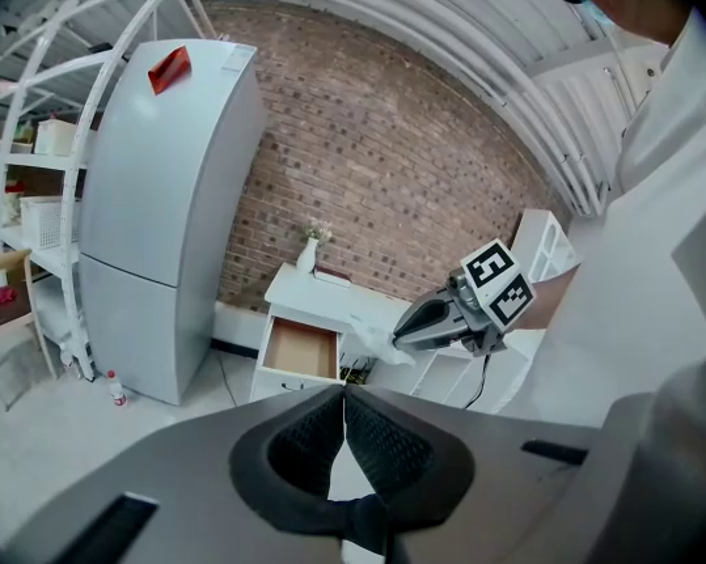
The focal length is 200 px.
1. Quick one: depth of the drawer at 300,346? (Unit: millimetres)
Approx. 942 millimetres
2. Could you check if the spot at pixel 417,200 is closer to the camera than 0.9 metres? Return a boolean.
False
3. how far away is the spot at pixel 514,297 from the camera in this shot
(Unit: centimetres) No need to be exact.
Approx. 21 centimetres
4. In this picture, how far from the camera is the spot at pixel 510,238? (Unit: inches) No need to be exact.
Approx. 76 inches
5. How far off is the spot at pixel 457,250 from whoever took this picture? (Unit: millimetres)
Approx. 1780 millimetres
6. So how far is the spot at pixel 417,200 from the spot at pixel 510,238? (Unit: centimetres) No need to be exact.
Approx. 135 centimetres
